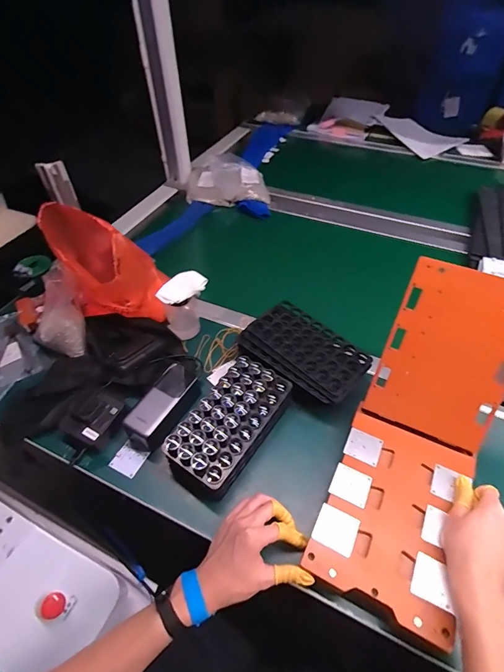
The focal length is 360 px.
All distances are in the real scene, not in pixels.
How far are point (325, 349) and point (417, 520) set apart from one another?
0.266 m

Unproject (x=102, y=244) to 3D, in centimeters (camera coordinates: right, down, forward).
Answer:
(-30.4, -18.6, 73.3)

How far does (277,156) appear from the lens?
1186 mm

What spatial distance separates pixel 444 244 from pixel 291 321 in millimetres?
532

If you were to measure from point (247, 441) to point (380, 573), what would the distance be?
0.718 ft

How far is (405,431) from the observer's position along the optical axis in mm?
535

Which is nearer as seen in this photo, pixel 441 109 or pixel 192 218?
pixel 192 218

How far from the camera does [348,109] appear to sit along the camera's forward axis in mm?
1257

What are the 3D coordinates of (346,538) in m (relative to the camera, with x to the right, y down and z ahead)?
(0.116, 0.248, 0.441)

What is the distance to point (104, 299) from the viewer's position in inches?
23.54

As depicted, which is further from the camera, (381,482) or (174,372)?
(174,372)

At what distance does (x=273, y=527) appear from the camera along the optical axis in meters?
0.438

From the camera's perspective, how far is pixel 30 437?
1.804 feet

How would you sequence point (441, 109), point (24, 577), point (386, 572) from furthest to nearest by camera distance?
point (441, 109)
point (24, 577)
point (386, 572)

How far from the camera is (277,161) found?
1.176 metres

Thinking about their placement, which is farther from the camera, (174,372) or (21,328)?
(21,328)

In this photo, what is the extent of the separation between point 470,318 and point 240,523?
39.9cm

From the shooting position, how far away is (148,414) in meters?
0.529

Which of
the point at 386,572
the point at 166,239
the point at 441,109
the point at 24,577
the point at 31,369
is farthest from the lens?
the point at 441,109

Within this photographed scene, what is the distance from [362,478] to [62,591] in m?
0.435

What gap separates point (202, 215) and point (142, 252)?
0.346 meters

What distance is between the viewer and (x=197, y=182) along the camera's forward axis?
1.041m

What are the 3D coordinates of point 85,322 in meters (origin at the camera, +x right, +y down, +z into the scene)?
(-0.301, -0.024, 0.650)
